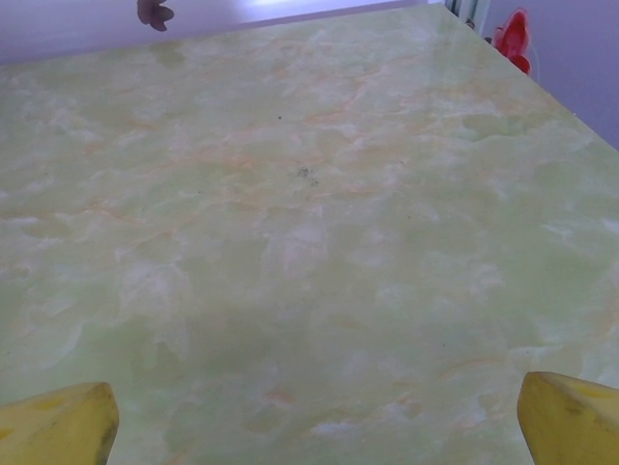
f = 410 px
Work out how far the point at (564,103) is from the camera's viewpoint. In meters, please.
0.352
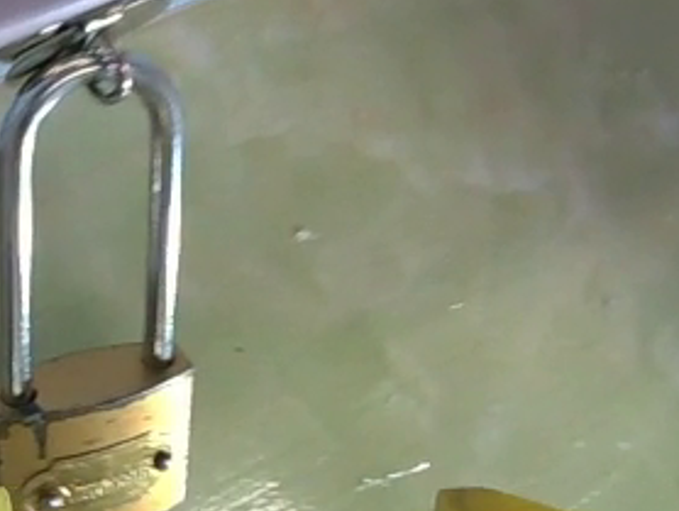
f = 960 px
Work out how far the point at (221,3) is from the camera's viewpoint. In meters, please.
0.169
